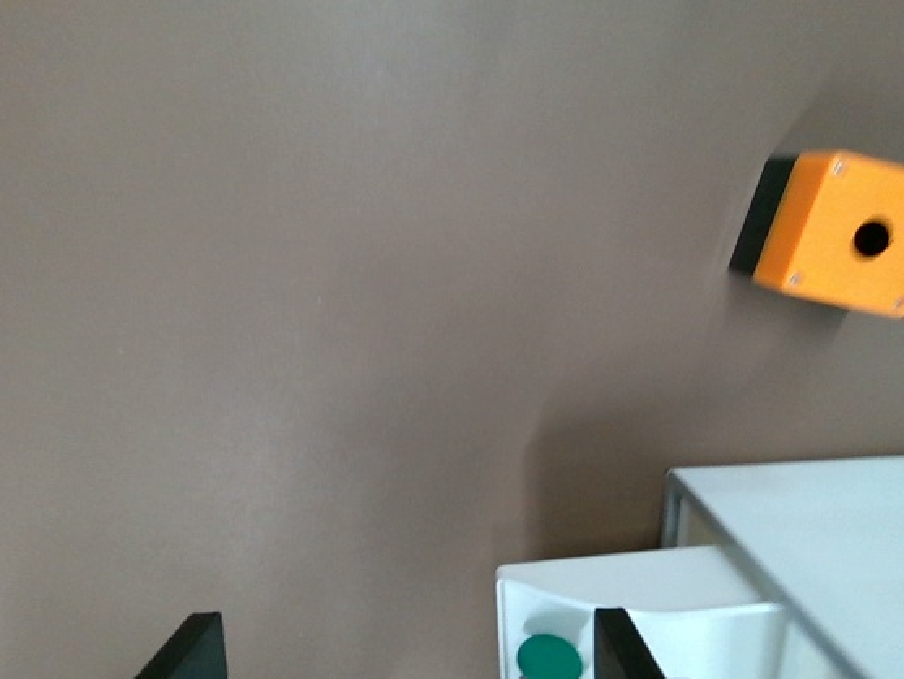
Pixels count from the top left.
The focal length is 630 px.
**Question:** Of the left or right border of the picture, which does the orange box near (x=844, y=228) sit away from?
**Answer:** Left.

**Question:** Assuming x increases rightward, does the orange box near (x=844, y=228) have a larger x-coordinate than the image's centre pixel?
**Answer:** Yes.

